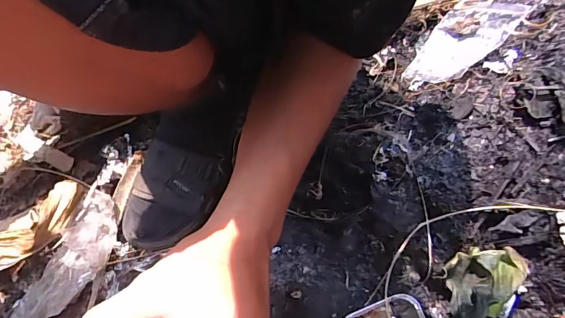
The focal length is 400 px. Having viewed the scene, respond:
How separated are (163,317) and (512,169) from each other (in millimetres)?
310

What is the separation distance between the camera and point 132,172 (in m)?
0.537

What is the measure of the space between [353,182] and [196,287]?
247 mm

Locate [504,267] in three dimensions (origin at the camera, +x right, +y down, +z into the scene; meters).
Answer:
(0.184, 0.089, 0.341)

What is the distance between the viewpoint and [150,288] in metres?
0.243

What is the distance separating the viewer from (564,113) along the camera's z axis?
1.074 ft

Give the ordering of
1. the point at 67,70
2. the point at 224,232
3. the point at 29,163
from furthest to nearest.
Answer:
the point at 29,163, the point at 224,232, the point at 67,70

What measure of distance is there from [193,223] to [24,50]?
1.162ft

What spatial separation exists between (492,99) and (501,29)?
0.339ft

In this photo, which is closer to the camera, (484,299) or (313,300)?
(484,299)

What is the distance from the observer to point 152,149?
0.500m

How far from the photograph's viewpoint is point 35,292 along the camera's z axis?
0.478 metres

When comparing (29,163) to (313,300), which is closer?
(313,300)

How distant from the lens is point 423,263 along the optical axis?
37.2 cm

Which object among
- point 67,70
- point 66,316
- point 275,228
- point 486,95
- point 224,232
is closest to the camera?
point 67,70

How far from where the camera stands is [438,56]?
45.1 cm

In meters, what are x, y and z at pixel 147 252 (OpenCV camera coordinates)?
(-0.176, 0.120, 0.524)

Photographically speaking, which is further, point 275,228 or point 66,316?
point 66,316

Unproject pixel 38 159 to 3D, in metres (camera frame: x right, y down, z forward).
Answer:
(-0.395, -0.001, 0.636)

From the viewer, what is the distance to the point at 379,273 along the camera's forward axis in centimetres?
38.9

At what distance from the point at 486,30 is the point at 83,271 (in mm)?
547

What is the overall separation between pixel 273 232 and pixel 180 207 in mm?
236

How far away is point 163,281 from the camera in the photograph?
246 mm
